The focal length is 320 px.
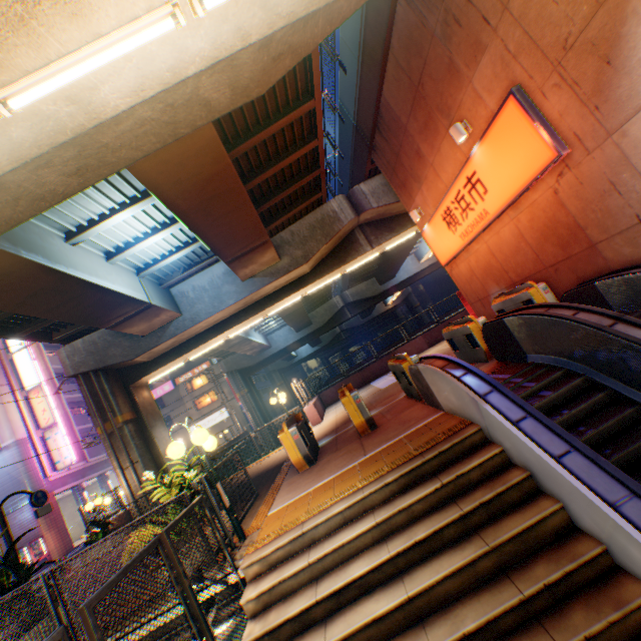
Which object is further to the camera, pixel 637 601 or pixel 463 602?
pixel 463 602

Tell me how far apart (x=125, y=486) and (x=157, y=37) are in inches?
681

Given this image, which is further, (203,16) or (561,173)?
(561,173)

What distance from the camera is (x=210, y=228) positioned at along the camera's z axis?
10453 mm

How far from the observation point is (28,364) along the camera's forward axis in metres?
26.3

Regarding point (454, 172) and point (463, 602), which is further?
point (454, 172)

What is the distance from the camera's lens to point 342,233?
639 inches

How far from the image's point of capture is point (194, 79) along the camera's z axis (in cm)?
514

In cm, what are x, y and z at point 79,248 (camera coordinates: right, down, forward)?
(-756, -225, 1006)

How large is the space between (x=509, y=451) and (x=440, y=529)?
1325mm

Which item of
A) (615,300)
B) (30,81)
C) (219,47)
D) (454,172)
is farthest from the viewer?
(454,172)

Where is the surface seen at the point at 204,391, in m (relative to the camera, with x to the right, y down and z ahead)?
(-17.61, 10.75, 48.78)

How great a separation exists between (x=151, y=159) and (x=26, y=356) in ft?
94.9

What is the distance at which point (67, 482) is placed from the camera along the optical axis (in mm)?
25500

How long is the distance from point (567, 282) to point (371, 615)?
26.1 feet

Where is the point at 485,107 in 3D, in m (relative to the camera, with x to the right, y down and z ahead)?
(3.71, -4.80, 7.23)

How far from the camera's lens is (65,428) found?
91.4 ft

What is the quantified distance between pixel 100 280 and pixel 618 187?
515 inches

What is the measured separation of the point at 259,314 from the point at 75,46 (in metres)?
13.8

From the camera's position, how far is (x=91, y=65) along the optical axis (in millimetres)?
3658

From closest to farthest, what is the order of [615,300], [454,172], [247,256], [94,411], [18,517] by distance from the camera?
[615,300] → [454,172] → [247,256] → [94,411] → [18,517]

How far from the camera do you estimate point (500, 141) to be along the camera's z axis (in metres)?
7.09

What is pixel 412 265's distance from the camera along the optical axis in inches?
1489
